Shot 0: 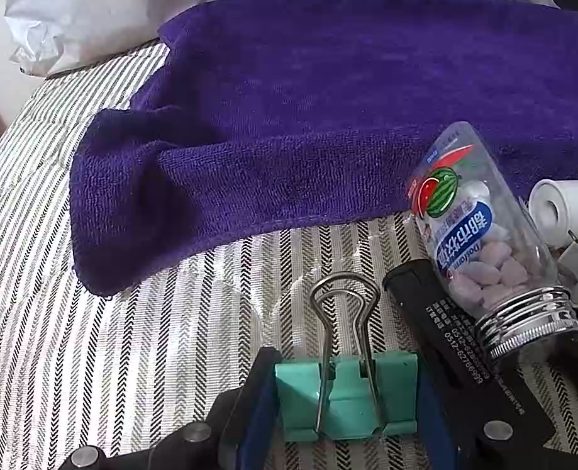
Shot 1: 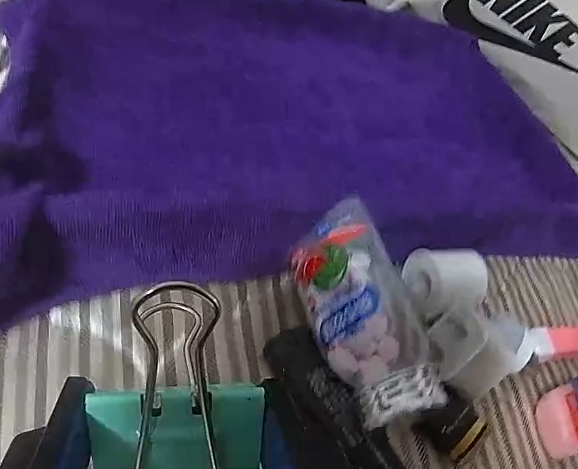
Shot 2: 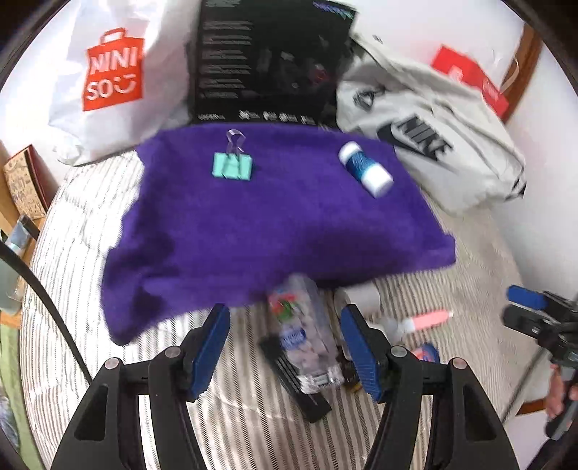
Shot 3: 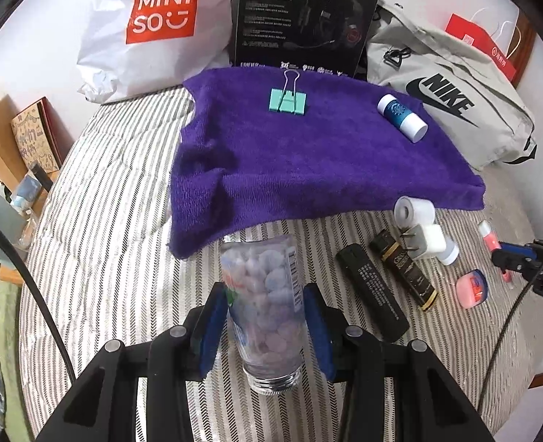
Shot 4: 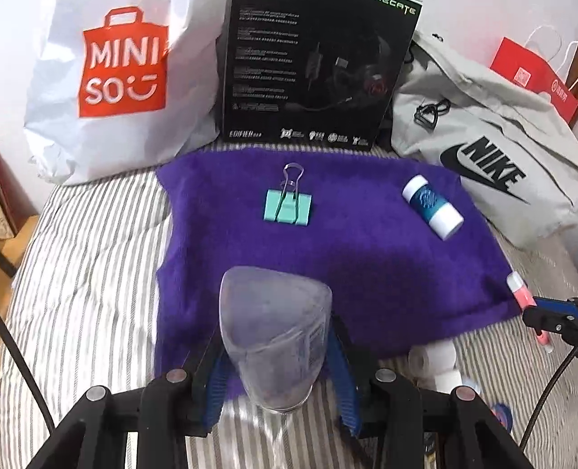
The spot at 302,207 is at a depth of 258mm.
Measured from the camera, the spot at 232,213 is 252mm away.
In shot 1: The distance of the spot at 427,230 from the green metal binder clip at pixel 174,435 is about 151mm.
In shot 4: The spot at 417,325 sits 213mm from the camera.
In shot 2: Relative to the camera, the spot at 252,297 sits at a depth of 166mm.
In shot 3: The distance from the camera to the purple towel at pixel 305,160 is 206mm.
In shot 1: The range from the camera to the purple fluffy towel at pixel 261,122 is 268mm.
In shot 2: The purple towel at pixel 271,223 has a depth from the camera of 218mm.
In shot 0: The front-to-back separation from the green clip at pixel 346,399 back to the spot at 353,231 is 53mm.
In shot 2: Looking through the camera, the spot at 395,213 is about 266mm away.
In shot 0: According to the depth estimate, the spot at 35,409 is 123mm from the camera.
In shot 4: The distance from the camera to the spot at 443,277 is 252mm.
